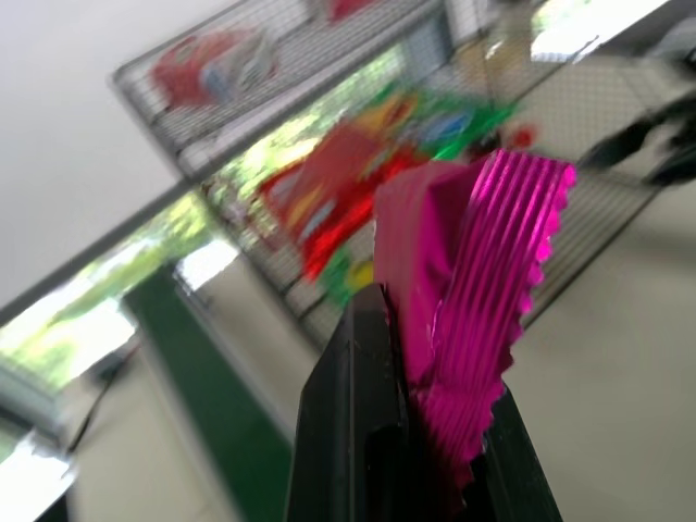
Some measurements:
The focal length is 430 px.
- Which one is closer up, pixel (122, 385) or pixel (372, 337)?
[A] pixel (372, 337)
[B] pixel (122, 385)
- A
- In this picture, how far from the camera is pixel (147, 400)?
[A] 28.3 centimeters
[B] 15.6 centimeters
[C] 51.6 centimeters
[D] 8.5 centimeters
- C
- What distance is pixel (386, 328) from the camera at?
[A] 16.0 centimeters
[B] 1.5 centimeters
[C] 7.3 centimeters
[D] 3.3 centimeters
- C
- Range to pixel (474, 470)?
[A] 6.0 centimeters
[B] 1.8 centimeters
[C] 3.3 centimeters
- A
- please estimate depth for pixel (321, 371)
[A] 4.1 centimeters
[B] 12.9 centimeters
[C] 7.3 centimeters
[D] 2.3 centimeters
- C
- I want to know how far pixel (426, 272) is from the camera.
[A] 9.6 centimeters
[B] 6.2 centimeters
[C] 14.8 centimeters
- B
